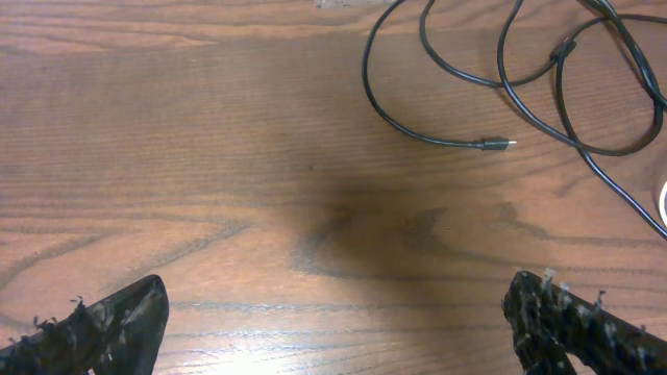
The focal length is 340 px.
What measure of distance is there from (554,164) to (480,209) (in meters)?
0.083

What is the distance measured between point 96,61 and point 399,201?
311 mm

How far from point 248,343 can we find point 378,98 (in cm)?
23.0

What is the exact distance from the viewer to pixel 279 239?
26.8cm

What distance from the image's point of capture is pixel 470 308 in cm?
25.4

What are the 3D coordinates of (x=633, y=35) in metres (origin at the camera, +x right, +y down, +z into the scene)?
(0.306, -0.152, 0.339)

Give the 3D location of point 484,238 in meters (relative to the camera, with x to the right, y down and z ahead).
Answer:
(0.124, 0.042, 0.271)

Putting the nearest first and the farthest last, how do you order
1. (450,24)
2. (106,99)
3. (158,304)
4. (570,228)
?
1. (158,304)
2. (570,228)
3. (106,99)
4. (450,24)

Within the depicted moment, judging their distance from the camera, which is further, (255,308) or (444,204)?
(444,204)

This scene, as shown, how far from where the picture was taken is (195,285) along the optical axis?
256mm

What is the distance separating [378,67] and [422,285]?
0.201 m

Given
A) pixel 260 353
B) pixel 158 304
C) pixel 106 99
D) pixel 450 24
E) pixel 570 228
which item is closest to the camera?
pixel 158 304

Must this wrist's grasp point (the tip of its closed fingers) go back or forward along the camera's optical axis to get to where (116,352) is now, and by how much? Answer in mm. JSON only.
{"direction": "back", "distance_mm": 21}

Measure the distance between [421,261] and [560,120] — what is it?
0.617 feet

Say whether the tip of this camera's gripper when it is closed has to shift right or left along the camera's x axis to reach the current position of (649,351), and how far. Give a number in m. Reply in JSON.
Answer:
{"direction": "right", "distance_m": 0.055}

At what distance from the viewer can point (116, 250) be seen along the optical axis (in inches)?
10.35

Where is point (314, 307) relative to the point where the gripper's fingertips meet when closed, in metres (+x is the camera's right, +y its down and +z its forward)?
(-0.012, 0.056, 0.158)

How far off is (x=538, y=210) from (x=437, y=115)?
0.117 m

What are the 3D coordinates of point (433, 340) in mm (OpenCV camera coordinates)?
(75, 113, 247)

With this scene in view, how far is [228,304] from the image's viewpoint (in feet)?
0.827

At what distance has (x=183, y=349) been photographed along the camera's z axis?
0.242 metres

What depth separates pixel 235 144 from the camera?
293 millimetres

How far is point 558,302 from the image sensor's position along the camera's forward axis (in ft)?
0.247

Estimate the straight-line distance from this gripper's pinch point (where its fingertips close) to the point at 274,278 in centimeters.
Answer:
17.3

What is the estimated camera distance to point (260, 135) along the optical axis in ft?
0.972

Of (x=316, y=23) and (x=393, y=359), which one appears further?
(x=316, y=23)

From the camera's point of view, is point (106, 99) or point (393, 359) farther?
point (106, 99)
